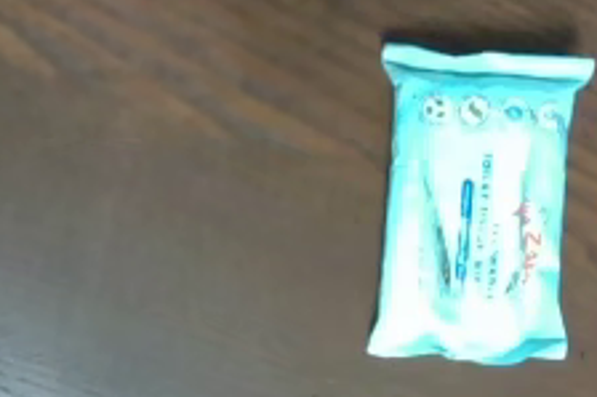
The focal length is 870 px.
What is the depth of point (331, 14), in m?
0.37
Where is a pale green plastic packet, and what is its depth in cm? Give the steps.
Location: (467, 302)
Endpoints: (470, 359), (490, 54)
Span in the image = √((490 − 470)² + (359 − 54)²) = 306 px
Actual span ≈ 12.8 cm
Depth = focal length × actual span / span in the image = 870 × 12.8 / 306 = 36.4 cm
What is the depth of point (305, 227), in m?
0.37
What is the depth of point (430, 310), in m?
0.36
